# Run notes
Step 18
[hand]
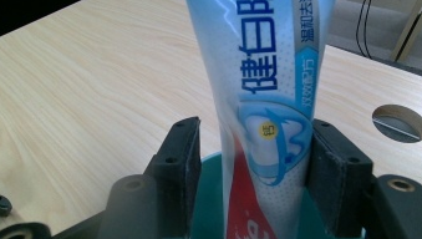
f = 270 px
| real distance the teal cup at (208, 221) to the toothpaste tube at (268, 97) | 10 cm |
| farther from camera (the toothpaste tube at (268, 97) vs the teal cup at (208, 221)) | the teal cup |
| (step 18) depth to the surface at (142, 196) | 7 cm |
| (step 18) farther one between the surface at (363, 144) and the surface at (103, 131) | the surface at (103, 131) |
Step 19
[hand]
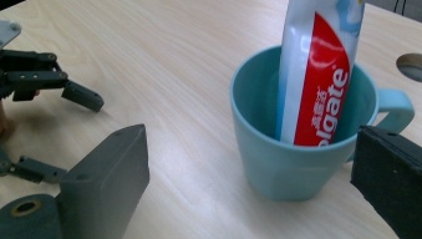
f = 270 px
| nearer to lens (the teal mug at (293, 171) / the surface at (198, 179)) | the teal mug at (293, 171) |
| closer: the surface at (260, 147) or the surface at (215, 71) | the surface at (260, 147) |
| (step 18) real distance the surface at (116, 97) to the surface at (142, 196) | 28 cm |
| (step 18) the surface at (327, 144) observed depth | 8 cm |
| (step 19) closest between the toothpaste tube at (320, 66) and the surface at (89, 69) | the toothpaste tube at (320, 66) |
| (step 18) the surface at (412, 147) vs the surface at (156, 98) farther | the surface at (156, 98) |
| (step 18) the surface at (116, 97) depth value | 33 cm |
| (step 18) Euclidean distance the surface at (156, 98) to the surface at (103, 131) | 7 cm |
